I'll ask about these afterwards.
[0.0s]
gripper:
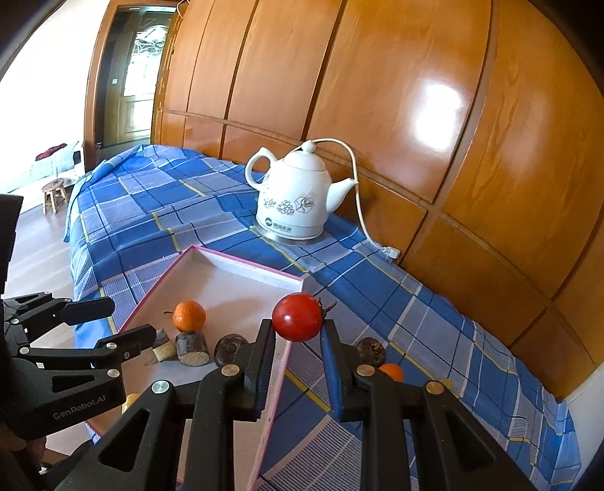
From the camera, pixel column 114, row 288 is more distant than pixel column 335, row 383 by 19.2cm.
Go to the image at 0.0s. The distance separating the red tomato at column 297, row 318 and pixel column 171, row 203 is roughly 51.5cm.
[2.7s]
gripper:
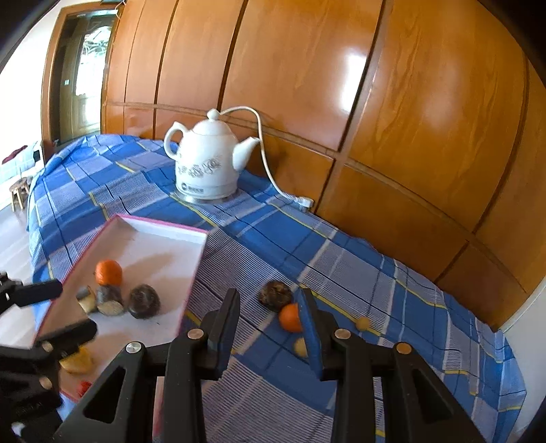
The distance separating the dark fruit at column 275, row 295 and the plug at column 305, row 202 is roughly 29.0cm.
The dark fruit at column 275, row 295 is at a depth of 27.8cm.
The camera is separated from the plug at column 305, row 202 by 50.1cm.
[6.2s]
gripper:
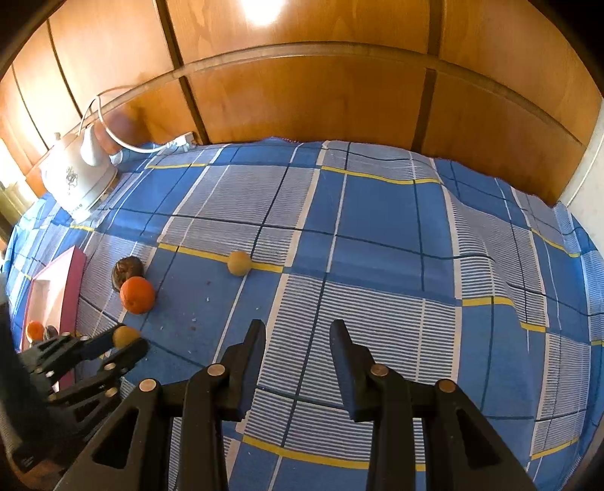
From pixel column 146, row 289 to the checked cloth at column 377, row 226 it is 24.9cm.
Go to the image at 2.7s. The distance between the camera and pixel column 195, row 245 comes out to 33.0cm.
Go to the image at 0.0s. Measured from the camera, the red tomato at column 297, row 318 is 10.8cm away.
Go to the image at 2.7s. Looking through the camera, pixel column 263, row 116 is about 47.9cm away.
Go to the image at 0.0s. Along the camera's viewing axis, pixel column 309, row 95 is 50.2cm out.
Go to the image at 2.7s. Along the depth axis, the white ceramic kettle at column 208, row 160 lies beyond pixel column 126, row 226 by 6.8cm.
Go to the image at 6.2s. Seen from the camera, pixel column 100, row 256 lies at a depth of 25.4cm.
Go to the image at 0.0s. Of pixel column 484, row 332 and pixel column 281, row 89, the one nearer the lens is pixel column 484, row 332.
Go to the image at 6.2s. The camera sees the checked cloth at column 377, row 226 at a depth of 23.6cm.
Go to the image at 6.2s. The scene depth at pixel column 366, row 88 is 25.0cm.
